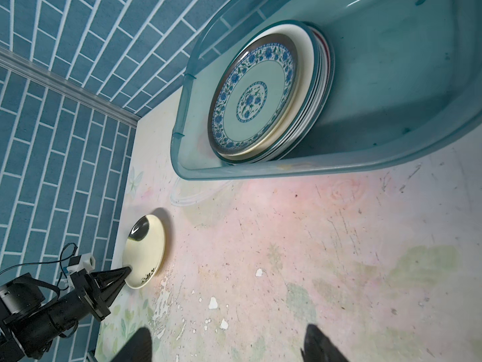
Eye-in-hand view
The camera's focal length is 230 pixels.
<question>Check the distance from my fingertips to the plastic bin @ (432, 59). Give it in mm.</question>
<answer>Approx. 291 mm.</answer>
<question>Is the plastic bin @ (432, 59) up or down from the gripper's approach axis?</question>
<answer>Up.</answer>
